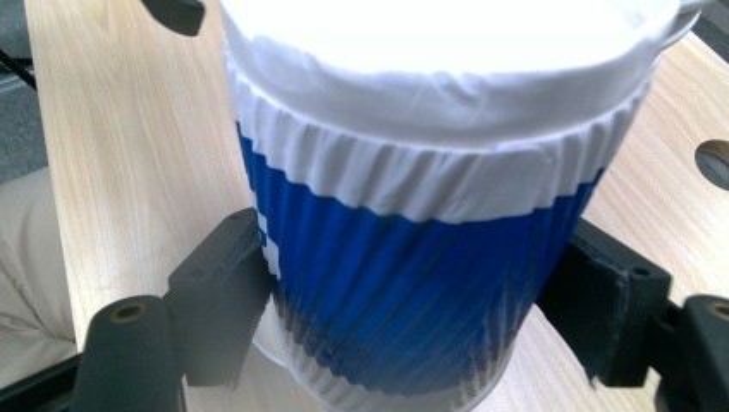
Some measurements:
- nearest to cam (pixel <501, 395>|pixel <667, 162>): Pixel <501, 395>
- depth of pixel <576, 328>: 80 mm
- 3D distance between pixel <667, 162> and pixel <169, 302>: 384 mm
